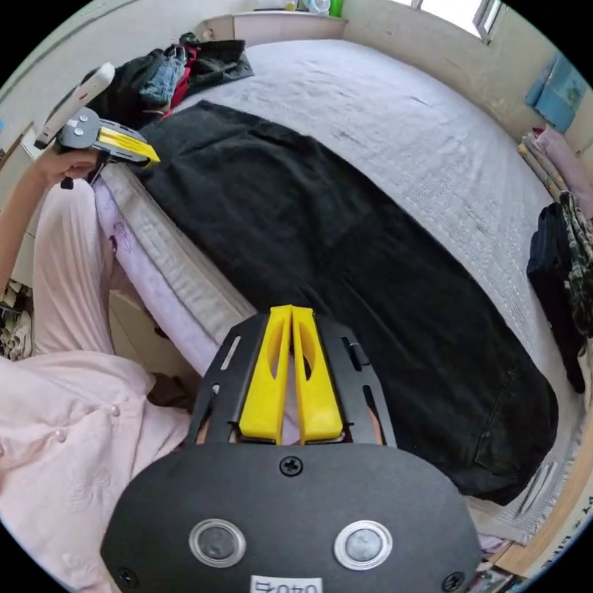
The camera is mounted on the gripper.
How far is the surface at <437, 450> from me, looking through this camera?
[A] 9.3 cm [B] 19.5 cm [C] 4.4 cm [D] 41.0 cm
[B] 19.5 cm
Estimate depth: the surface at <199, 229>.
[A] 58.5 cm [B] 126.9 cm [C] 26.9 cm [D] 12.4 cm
[C] 26.9 cm
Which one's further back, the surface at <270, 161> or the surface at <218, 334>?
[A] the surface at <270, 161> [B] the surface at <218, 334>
[A] the surface at <270, 161>
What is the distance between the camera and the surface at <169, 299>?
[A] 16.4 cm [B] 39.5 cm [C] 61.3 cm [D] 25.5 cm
[D] 25.5 cm
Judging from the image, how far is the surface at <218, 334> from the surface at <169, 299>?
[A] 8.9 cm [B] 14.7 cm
[A] 8.9 cm
